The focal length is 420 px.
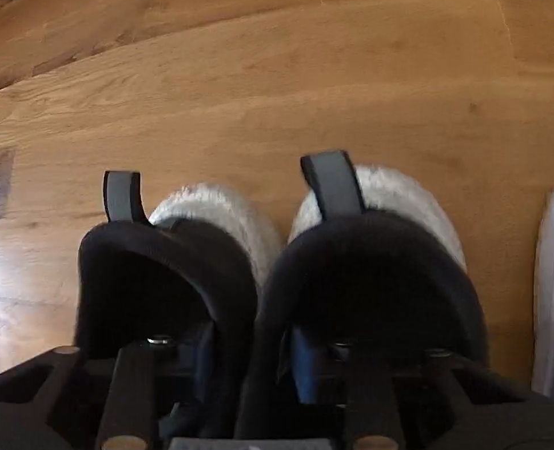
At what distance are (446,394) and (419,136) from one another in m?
0.158

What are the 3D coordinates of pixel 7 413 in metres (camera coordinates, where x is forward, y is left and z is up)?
(0.056, 0.045, -0.032)

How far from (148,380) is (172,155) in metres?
0.189

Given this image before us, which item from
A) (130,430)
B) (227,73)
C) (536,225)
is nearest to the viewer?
(130,430)

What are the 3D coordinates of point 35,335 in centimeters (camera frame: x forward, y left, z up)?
(25.8, 17.1, -7.8)

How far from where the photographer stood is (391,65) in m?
0.213

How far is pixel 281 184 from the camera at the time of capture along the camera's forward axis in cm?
22.1

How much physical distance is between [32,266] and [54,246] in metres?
0.028

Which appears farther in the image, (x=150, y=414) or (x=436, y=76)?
(x=436, y=76)

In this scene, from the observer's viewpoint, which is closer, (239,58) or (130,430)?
(130,430)

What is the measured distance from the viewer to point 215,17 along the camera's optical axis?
10.04 inches

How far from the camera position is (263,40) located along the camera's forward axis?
24.0cm

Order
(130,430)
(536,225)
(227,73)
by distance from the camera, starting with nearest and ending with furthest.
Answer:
(130,430), (536,225), (227,73)

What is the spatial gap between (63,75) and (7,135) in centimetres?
7.5

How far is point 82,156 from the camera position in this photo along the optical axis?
26.8cm

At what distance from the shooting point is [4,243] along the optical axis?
28.4 cm

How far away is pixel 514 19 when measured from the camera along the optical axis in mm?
195

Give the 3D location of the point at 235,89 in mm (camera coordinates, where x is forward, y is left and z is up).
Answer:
(240, 23, 80)

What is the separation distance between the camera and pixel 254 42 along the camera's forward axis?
0.795ft

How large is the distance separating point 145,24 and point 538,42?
10.25 inches

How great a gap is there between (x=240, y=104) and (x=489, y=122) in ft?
0.449

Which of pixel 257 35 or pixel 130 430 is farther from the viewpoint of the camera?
pixel 257 35

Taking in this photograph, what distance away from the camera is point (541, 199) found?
7.04 inches
